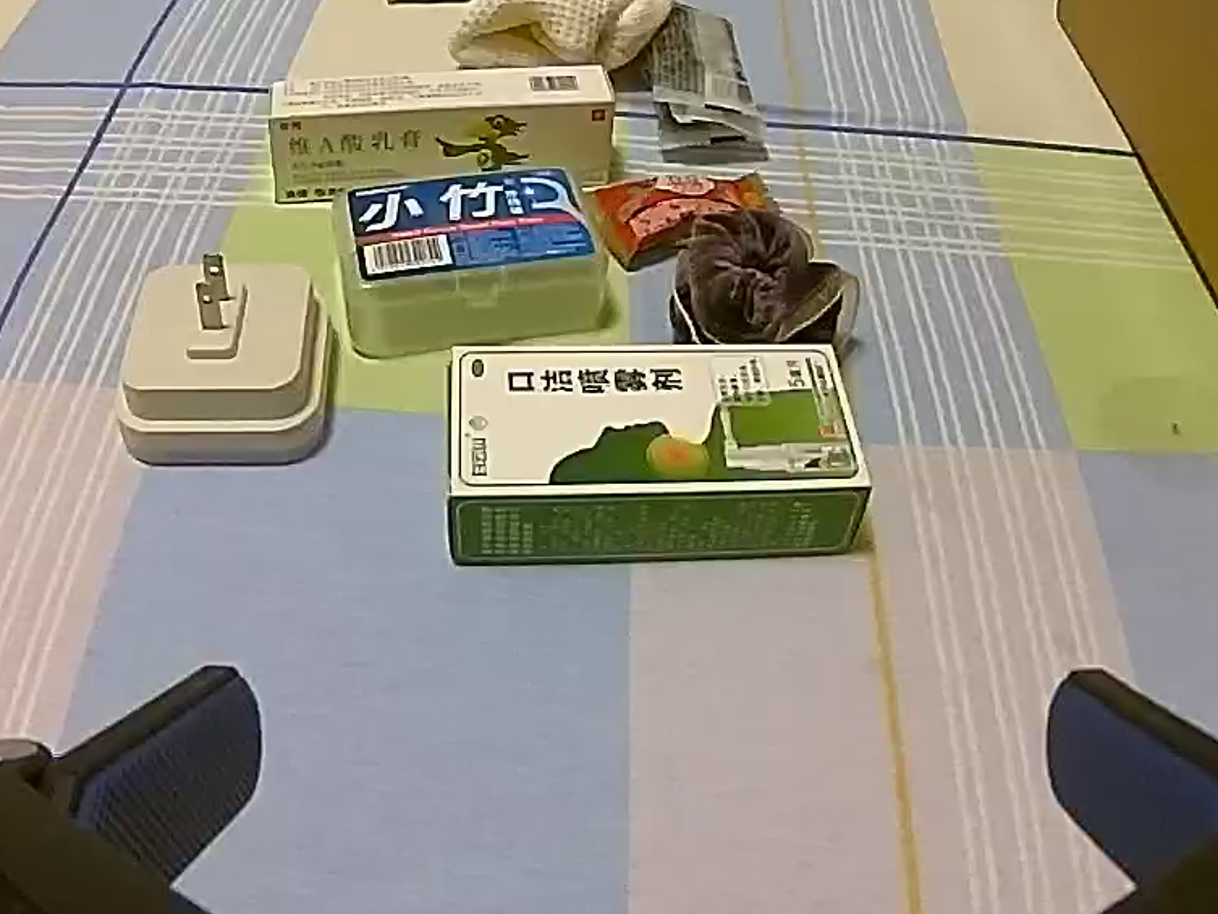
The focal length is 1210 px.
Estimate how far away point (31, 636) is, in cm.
30.3
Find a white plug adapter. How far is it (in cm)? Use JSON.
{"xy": [225, 366], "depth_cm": 34.0}
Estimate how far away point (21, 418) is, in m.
0.36
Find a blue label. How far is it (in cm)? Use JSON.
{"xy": [473, 258], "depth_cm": 38.2}
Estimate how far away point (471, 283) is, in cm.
38.3
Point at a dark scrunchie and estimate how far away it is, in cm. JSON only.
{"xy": [756, 293], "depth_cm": 38.1}
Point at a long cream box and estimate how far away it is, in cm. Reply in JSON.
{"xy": [444, 139], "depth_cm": 43.6}
